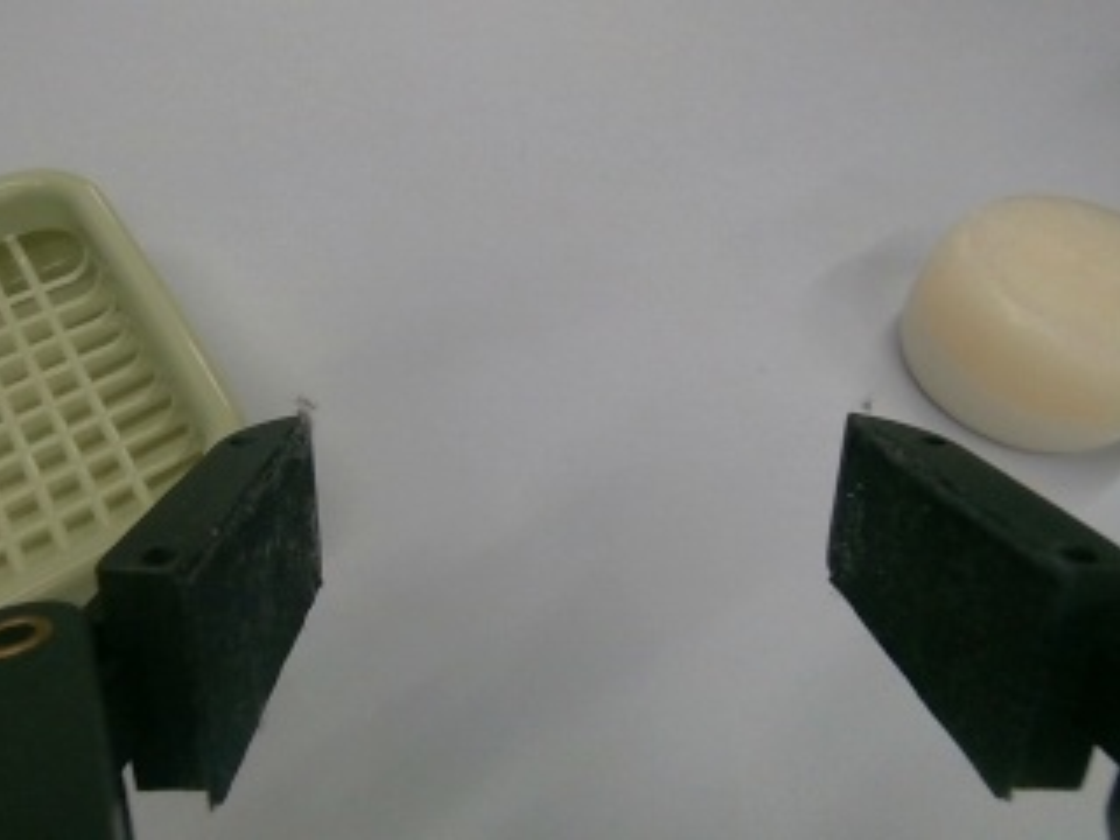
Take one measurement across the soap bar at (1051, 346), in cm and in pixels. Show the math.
Real size ~ 6.5 cm
Edge pixels: (1004, 443), (1118, 214)
Size in the image = sqrt((1118 - 1004)**2 + (443 - 214)**2) = 256 px
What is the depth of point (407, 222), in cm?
23.6
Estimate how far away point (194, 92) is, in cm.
27.3
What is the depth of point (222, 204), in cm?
23.8
